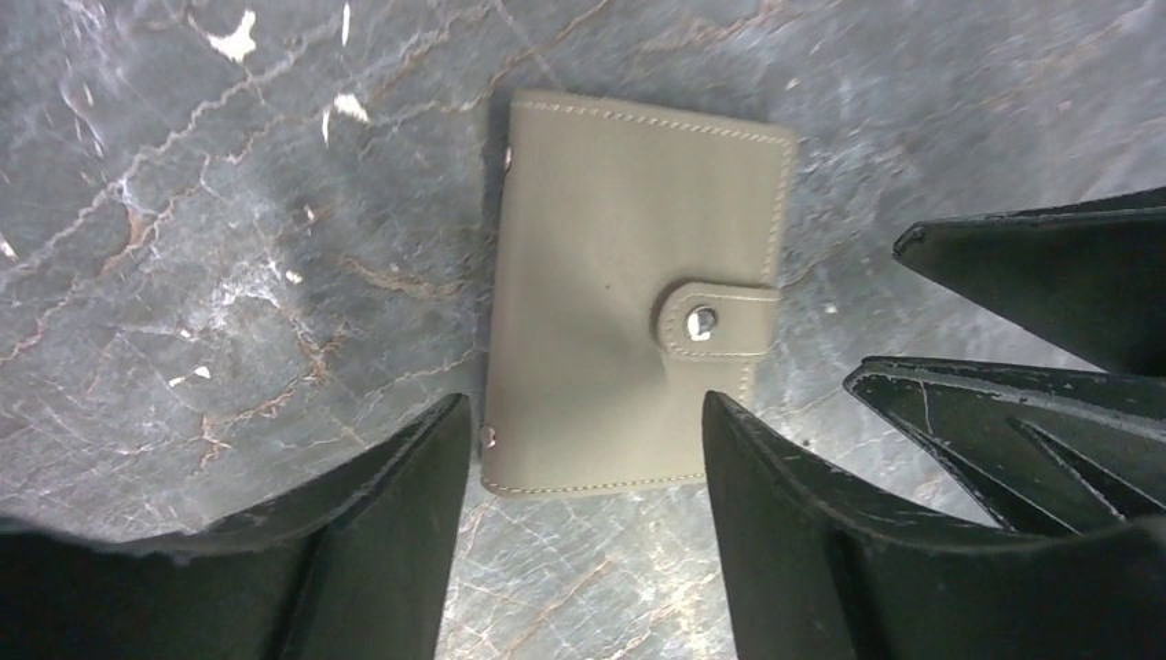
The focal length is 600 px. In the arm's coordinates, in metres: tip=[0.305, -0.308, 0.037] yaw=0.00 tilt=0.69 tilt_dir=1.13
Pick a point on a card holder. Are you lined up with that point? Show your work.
Card holder: at (645, 186)
Going straight down, the gripper lands at: (573, 392)
Gap right in the image: about 0.019 m
Gap up in the image: about 0.053 m
Image right, in the arm's axes = (cos(yaw), sin(yaw)) = (cos(0.00), sin(0.00)) = (1.000, 0.000)
Image up, in the arm's axes = (-sin(yaw), cos(yaw)) = (0.000, 1.000)
Move = gap right * image right + gap up * image up = 0.019 * (1.000, 0.000) + 0.053 * (0.000, 1.000) = (0.019, 0.053) m
Target = tip + move = (0.305, -0.308) + (0.019, 0.053) = (0.324, -0.255) m
Length of the move = sqrt(0.019^2 + 0.053^2) = 0.056 m
Lined up (within 0.02 m)? 0.056 >= 0.02, so no
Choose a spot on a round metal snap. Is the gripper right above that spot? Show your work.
Round metal snap: at (701, 316)
Going straight down, the gripper lands at: (573, 392)
Gap right in the image: about 0.035 m
Gap up in the image: about 0.019 m
Image right, in the arm's axes = (cos(yaw), sin(yaw)) = (cos(0.00), sin(0.00)) = (1.000, 0.000)
Image up, in the arm's axes = (-sin(yaw), cos(yaw)) = (0.000, 1.000)
Move = gap right * image right + gap up * image up = 0.035 * (1.000, 0.000) + 0.019 * (0.000, 1.000) = (0.035, 0.019) m
Target = tip + move = (0.305, -0.308) + (0.035, 0.019) = (0.340, -0.289) m
Length of the move = sqrt(0.035^2 + 0.019^2) = 0.040 m
Lined up (within 0.02 m)? 0.040 >= 0.02, so no
